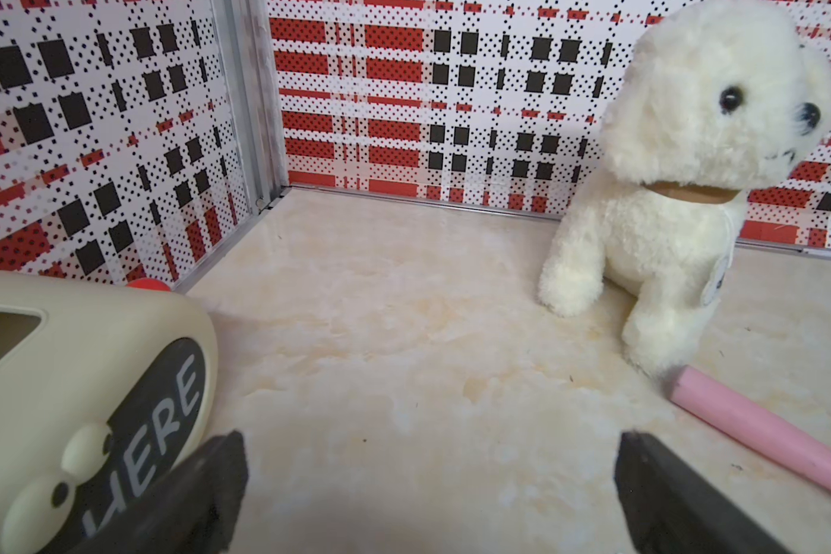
Exercise: find the lateral displacement from the fingertips to the handle @ (701,394).
=> The off-center distance of the handle @ (701,394) from the gripper centerline is 6.8 inches right.
The handle @ (701,394): how far in front of the fingers, along the direction the hand points?
=> Looking down the gripper's axis, the fingertips are behind the handle @ (701,394) by 4.6 inches.
